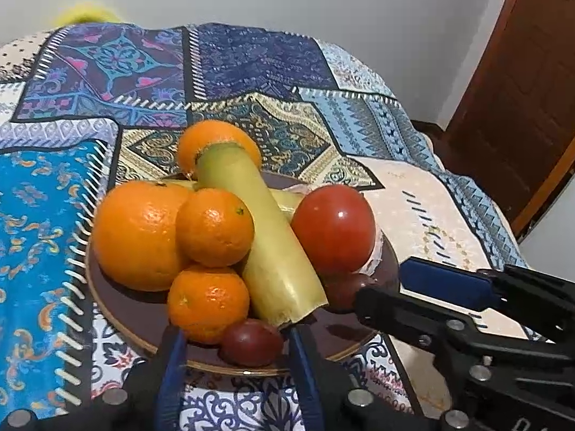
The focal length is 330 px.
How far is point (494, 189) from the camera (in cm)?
147.6
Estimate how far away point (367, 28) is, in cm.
118.9
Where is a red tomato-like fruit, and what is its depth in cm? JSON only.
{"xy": [332, 221], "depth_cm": 16.0}
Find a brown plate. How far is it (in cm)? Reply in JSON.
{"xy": [138, 315], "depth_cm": 15.3}
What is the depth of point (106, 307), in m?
0.150
